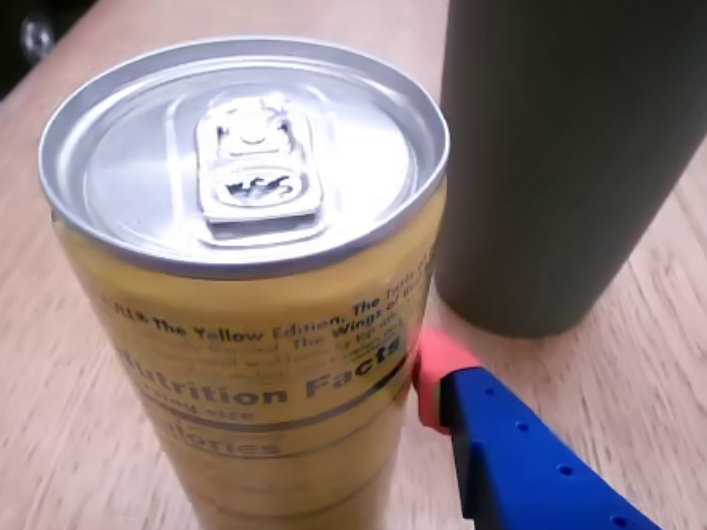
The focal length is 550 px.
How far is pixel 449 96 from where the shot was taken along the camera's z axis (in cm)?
20.9

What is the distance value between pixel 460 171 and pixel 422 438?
107 millimetres

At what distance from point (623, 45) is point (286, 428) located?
137 millimetres

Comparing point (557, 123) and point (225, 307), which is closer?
point (225, 307)

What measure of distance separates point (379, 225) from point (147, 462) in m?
0.183

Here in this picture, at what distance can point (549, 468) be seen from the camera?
0.289ft

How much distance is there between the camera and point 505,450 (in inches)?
3.65

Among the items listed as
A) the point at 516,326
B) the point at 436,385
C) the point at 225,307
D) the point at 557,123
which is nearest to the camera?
the point at 225,307

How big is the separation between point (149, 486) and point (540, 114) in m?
0.196

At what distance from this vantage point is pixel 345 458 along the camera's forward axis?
0.118 m

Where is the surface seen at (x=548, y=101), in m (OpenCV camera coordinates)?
(0.060, -0.050, 0.176)

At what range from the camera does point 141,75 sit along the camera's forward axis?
10.8cm

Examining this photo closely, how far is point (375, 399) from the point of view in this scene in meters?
0.110

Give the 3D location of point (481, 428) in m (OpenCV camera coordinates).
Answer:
(0.023, 0.030, 0.100)

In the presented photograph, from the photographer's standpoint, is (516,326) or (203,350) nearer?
(203,350)

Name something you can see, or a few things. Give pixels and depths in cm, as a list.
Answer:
- grey cup (604, 98): 16.9 cm
- yellow can (260, 321): 8.2 cm

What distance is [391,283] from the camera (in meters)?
0.089

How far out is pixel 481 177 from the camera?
0.684 feet
